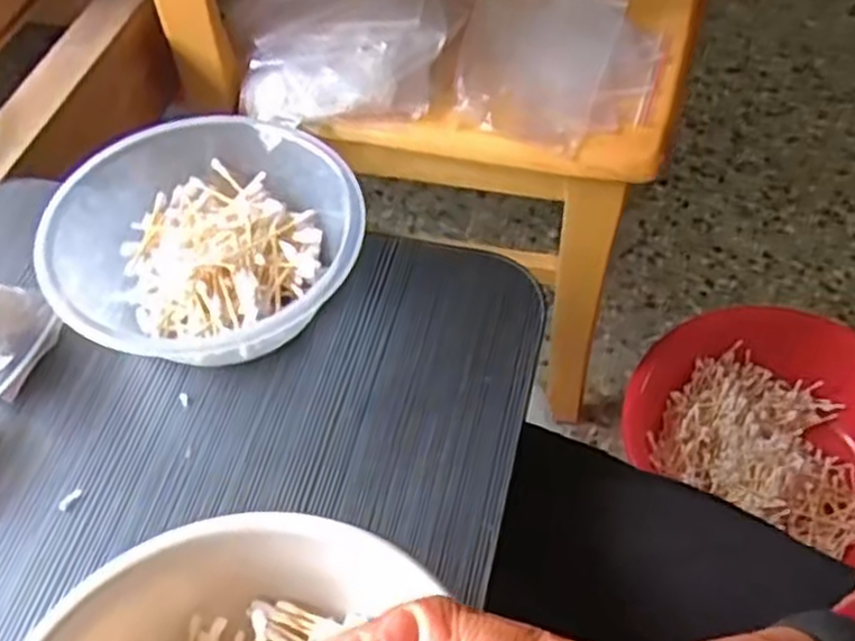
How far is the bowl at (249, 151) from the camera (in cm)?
47.0
